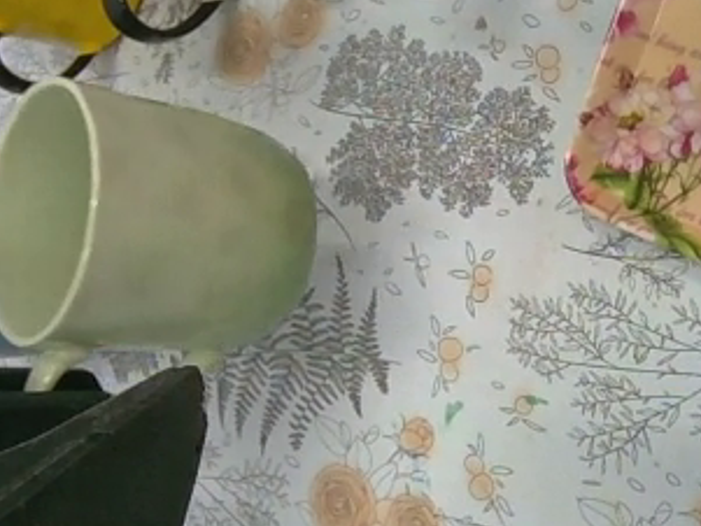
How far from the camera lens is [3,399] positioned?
299mm

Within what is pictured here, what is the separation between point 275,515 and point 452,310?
5.83 inches

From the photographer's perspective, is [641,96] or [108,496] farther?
[641,96]

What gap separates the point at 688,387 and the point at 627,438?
0.033 metres

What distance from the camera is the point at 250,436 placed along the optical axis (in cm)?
47.8

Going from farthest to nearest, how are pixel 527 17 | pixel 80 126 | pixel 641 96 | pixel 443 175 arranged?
pixel 443 175 → pixel 527 17 → pixel 641 96 → pixel 80 126

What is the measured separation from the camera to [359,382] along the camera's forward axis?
434 mm

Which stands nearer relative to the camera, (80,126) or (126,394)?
(126,394)

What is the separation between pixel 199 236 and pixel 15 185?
8.1 cm

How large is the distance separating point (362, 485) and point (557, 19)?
22.8cm

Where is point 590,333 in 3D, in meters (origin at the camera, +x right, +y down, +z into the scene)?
(0.097, 0.029, 0.360)

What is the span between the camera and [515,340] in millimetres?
381

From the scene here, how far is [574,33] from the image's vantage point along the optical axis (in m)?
0.368

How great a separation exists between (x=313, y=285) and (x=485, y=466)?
0.125 m

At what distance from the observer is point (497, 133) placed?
0.389 meters

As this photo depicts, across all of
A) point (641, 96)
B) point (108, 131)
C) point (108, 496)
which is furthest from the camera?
point (641, 96)

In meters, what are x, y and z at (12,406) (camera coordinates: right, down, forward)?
(-0.105, 0.045, 0.301)

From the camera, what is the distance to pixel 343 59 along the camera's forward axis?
0.444 m

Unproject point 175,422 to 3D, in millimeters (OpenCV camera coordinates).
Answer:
(-25, 23, 138)

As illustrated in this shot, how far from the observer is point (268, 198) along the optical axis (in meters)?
0.322

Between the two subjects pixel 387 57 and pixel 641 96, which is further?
pixel 387 57

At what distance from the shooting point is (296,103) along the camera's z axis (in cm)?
46.2

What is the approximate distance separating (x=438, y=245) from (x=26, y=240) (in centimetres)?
16.7
